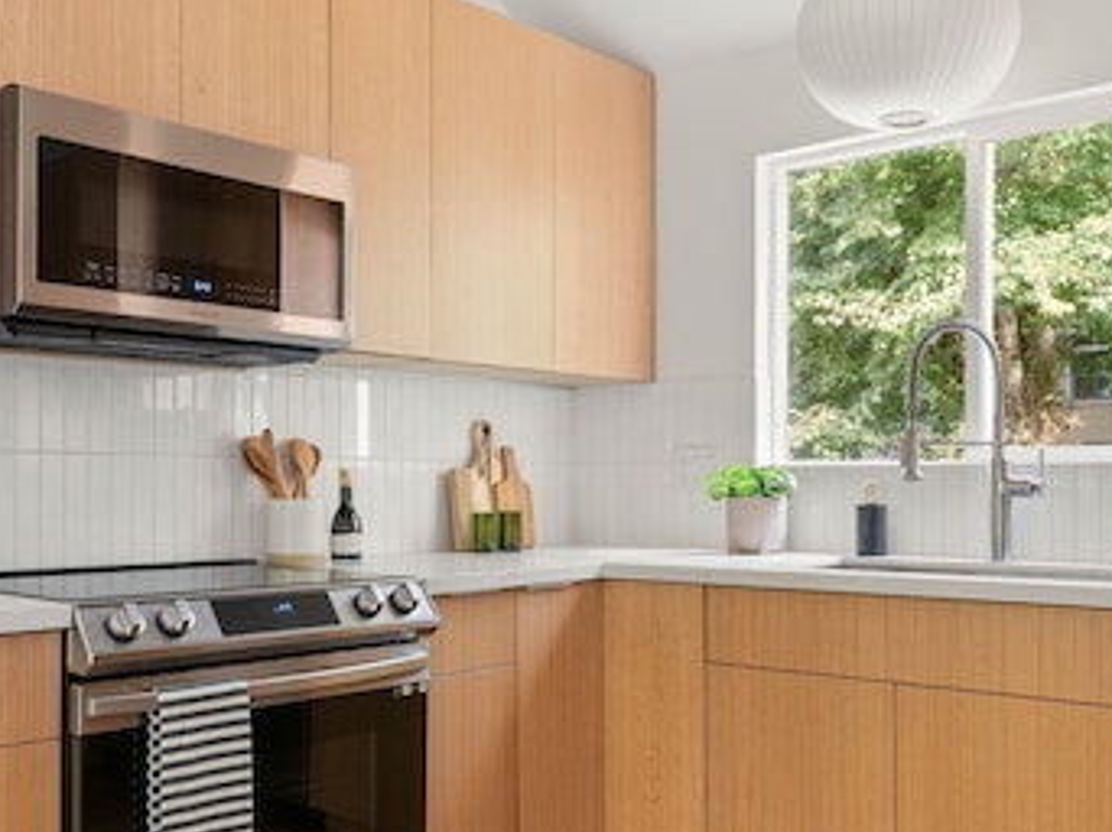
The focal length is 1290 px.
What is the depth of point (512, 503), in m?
3.637
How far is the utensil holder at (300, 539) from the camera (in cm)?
294.7
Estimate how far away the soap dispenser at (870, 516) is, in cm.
316.4
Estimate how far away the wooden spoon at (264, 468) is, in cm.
301.0
